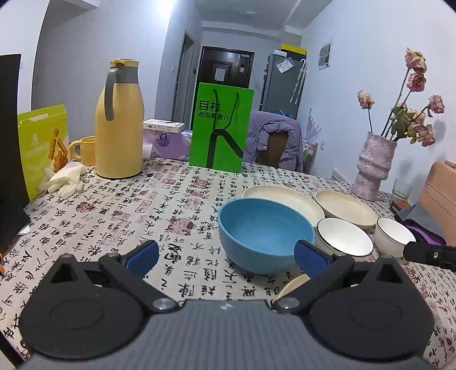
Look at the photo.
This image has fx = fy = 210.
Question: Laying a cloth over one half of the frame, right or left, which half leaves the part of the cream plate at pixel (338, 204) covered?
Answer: right

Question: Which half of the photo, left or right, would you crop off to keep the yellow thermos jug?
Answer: right

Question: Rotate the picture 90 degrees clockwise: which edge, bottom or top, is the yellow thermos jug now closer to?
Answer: top

